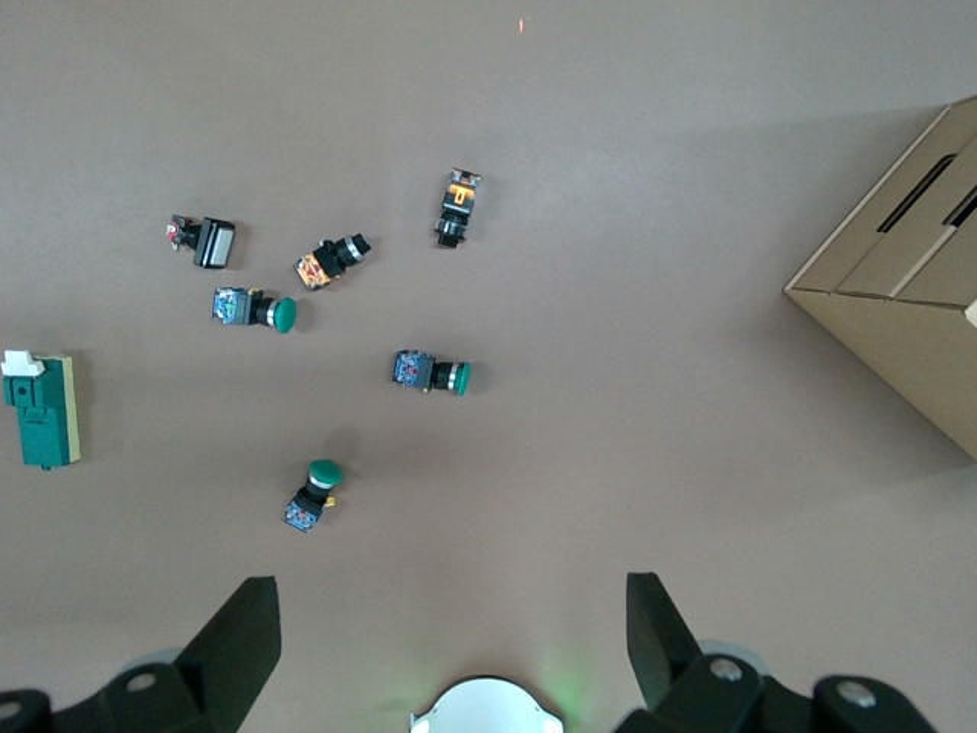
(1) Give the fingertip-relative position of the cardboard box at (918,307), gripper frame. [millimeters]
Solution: right 329, up 73 and forward 277
